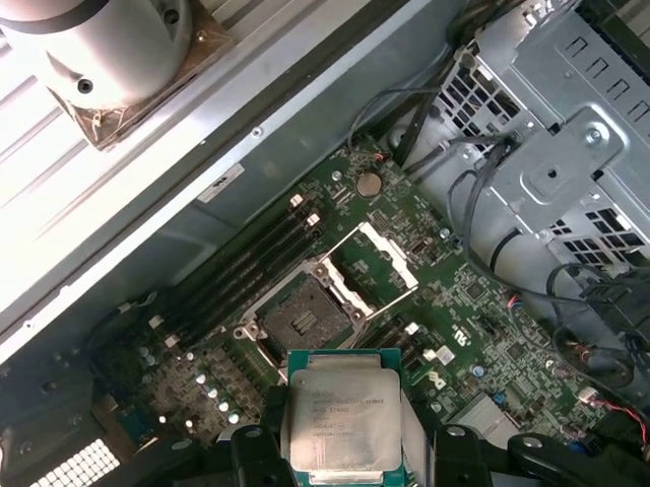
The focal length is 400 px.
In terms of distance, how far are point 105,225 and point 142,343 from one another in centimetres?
17.6

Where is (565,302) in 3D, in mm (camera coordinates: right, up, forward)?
(187, -42, 307)

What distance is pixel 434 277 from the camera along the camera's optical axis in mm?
330

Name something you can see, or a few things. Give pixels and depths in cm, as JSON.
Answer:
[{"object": "cpu cover", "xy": [375, 262], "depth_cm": 33.2}]

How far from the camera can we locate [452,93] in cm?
31.5

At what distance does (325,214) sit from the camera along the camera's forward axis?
13.22 inches

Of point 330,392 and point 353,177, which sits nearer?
point 330,392

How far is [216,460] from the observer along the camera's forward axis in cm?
10.6

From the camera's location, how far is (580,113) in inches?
10.02

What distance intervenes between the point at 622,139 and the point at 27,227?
0.479 meters

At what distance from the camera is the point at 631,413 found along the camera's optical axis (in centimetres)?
28.8

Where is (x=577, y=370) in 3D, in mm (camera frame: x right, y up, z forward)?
(191, -92, 299)

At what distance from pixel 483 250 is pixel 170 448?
11.84 inches

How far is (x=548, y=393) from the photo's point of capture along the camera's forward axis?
0.322 meters

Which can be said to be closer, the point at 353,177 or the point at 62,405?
the point at 62,405

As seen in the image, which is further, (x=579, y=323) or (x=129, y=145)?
(x=129, y=145)

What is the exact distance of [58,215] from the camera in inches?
14.46

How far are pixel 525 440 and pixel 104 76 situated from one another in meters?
0.372
